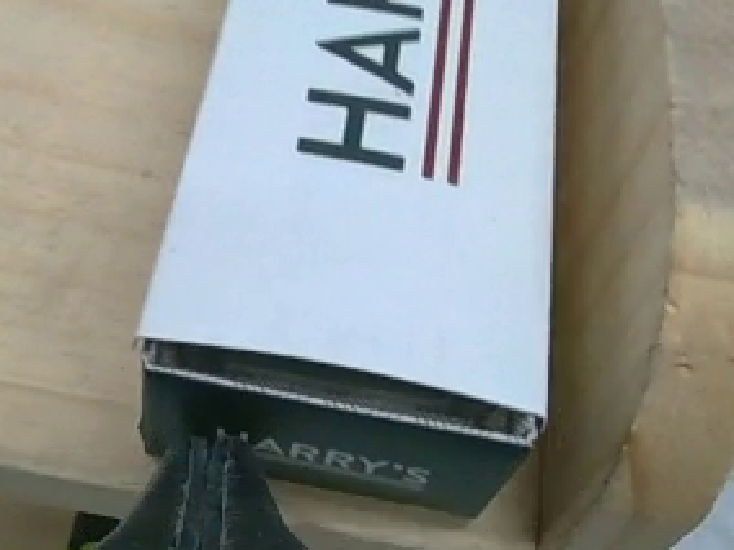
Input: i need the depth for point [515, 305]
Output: Roughly 5.5 in
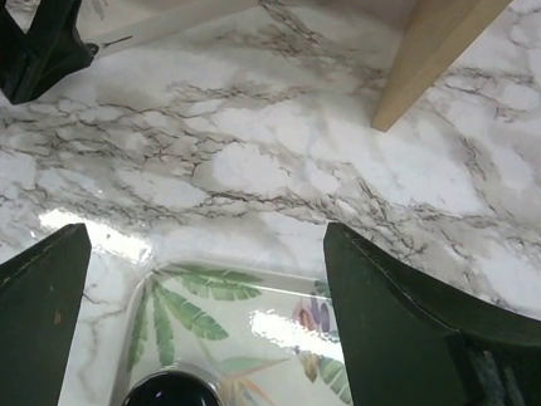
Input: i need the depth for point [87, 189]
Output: Roughly 15.4 in
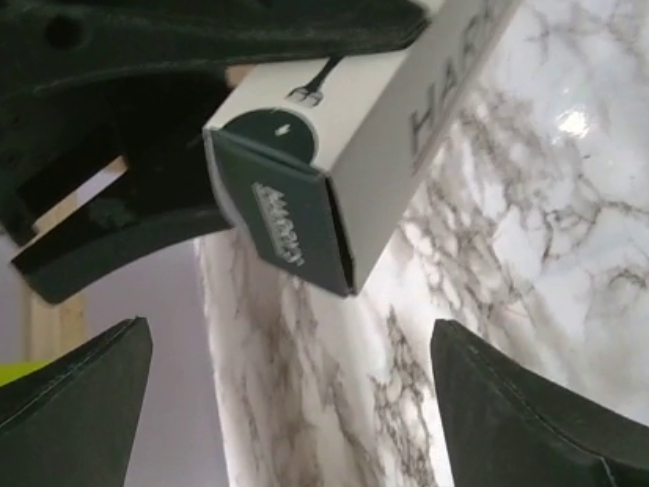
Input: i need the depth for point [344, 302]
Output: Roughly 19.3 in
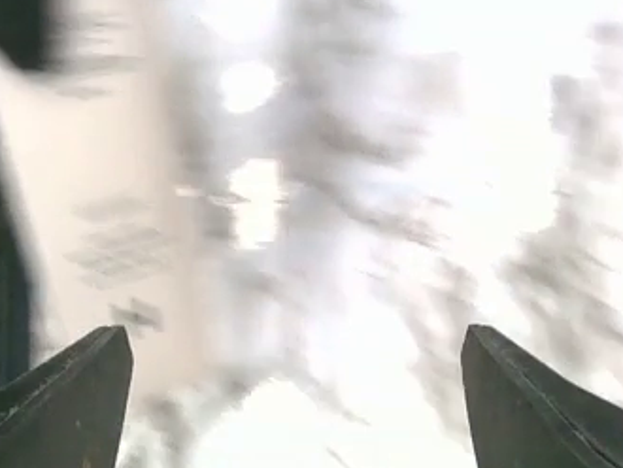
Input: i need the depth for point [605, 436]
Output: Roughly 3.4 in
